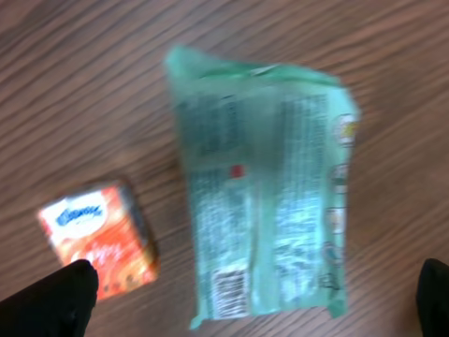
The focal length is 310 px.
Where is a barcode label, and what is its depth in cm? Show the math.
Position in the image: (230, 305)
Opposite edges: (213, 294), (246, 293)
Span in the image = sqrt((246 - 213)^2 + (294 - 293)^2) = 33 px
Actual span ≈ 1.5 cm
Distance = focal length * actual span / span in the image = 310 * 1.5 / 33 = 14.1 cm
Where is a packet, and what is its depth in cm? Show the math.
Position in the image: (92, 220)
Opposite edges: (79, 193), (121, 292)
Span in the image = sqrt((121 - 79)^2 + (292 - 193)^2) = 108 px
Actual span ≈ 7.5 cm
Distance = focal length * actual span / span in the image = 310 * 7.5 / 108 = 21.5 cm
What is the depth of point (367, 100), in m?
0.236
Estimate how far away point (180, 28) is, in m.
0.205
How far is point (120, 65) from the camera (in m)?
0.204
